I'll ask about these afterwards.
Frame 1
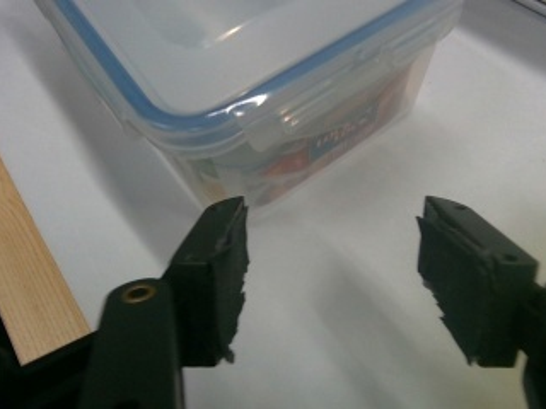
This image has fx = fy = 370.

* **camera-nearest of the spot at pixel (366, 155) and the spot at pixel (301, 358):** The spot at pixel (301, 358)
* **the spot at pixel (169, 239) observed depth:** 15.8 centimeters
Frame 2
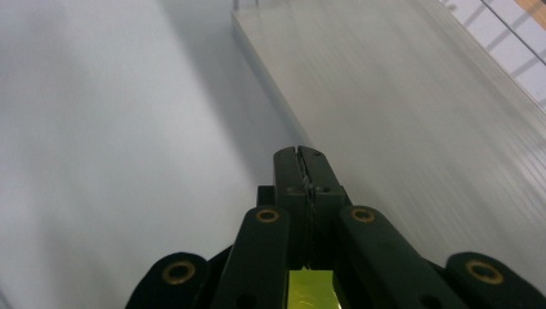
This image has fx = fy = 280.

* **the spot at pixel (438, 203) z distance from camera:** 15.4 centimeters
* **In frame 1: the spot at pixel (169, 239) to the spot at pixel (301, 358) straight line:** 7.2 centimeters
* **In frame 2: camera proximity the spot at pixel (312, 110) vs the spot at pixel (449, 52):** The spot at pixel (312, 110)
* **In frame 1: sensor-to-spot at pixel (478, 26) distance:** 19.8 centimeters
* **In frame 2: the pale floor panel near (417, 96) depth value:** 17.8 centimeters
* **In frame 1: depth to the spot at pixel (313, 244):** 14.9 centimeters
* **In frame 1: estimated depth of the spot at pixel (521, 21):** 19.7 centimeters
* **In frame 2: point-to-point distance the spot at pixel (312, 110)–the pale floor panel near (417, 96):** 7.1 centimeters
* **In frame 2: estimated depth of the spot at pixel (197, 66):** 19.1 centimeters
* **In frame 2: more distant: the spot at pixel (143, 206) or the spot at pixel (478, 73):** The spot at pixel (478, 73)
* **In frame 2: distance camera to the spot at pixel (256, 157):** 17.0 centimeters
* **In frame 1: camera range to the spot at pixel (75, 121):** 19.3 centimeters
